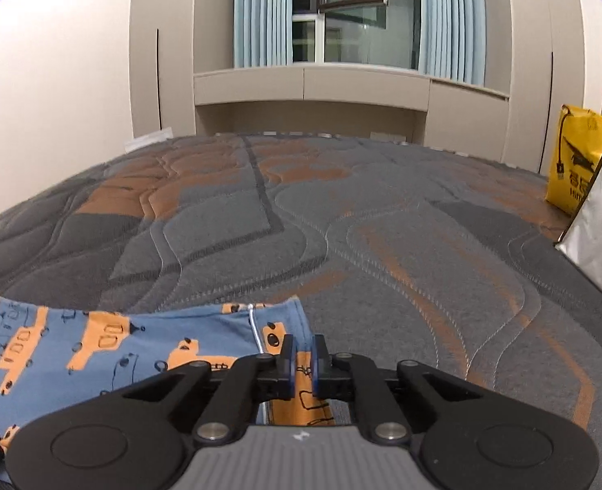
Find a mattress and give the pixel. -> (381,232)
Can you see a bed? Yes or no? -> Yes.
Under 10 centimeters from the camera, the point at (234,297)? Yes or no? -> No.
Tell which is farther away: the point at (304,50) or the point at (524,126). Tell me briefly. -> Looks like the point at (304,50).
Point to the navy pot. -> I can't spot any navy pot.
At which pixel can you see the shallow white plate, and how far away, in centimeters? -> This image doesn't seem to have a shallow white plate in it.
